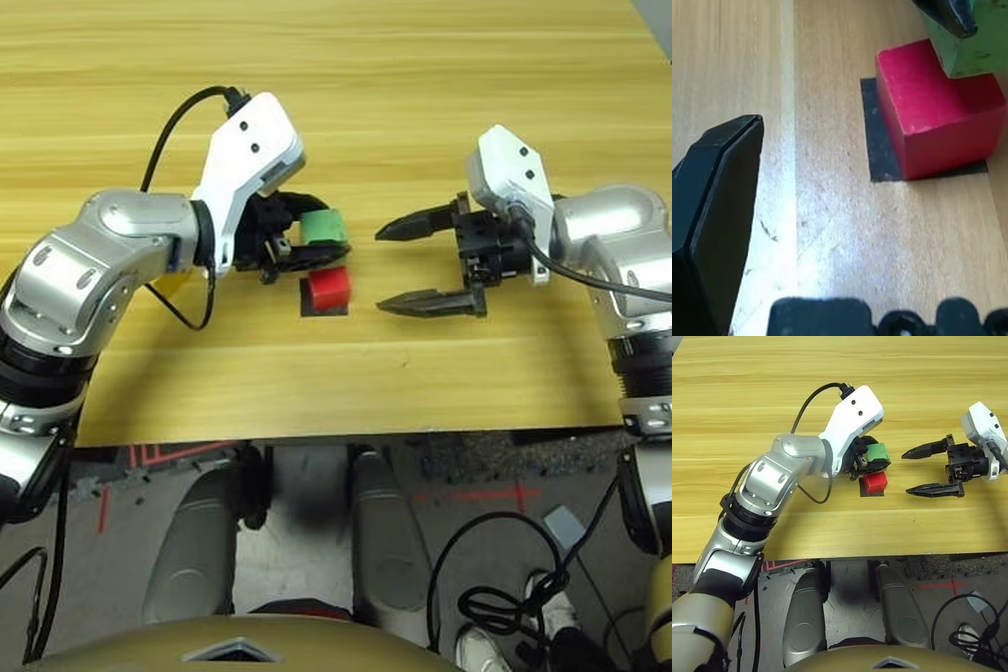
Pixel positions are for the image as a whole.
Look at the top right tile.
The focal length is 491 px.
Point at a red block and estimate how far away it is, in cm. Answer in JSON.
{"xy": [940, 106], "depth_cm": 18.1}
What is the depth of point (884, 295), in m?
0.182
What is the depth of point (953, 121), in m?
0.178
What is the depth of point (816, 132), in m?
0.224
